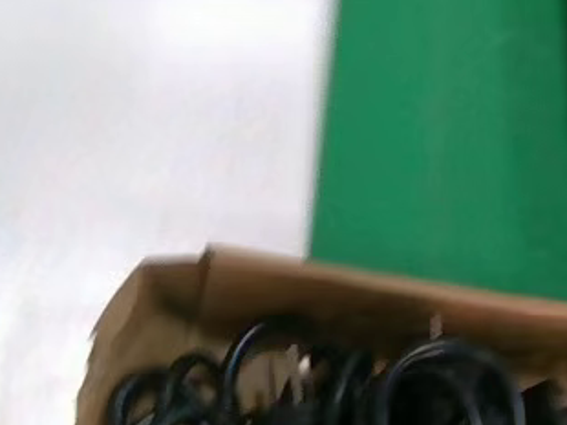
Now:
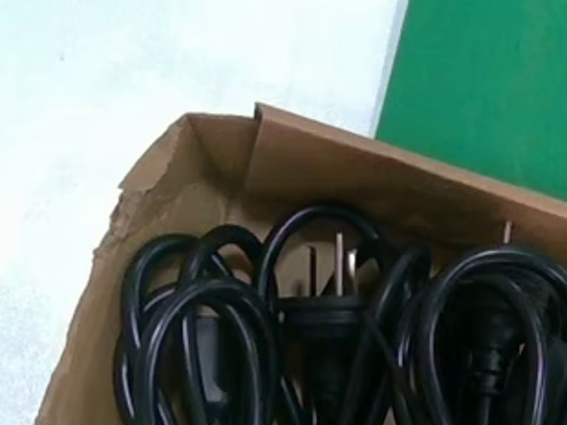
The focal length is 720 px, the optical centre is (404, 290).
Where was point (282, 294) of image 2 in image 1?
[246, 406]
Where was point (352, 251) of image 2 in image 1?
[305, 357]
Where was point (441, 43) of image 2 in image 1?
[355, 156]
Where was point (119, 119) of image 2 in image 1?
[76, 265]
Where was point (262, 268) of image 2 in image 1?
[225, 386]
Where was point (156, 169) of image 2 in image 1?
[122, 312]
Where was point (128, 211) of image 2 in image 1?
[103, 354]
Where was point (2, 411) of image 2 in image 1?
out of view
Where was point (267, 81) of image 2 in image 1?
[206, 212]
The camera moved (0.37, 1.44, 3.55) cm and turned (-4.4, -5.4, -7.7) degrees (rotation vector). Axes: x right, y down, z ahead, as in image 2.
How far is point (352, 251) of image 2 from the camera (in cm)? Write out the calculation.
Match in image 1: (305, 357)
Lens distortion: small
With the camera's turn undone = (305, 357) rotated by (4.4, 5.4, 7.7) degrees = (369, 292)
Disparity in y = 292 - 251 = 41 px
Pixels from centre = 292 - 290 = 2 px
Depth = (focal length × move down - pixels from centre × move ahead) / disparity = (720 × 1.44 - 2 × 3.55) / 41 = (1036.8 - 7.1) / 41 = 1029.7 / 41 = 25.1 cm
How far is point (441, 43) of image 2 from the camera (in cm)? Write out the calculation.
Match in image 1: (355, 156)
Lens distortion: small
With the camera's turn undone = (355, 156) rotated by (4.4, 5.4, 7.7) degrees = (445, 97)
Disparity in y = 97 - 43 = 54 px
Pixels from centre = 97 - 290 = -193 px
Depth = (focal length × move down - pixels from centre × move ahead) / disparity = (720 × 1.44 - (-193) × 3.55) / 54 = (1036.8 - (-685.15)) / 54 = 1721.95 / 54 = 31.9 cm
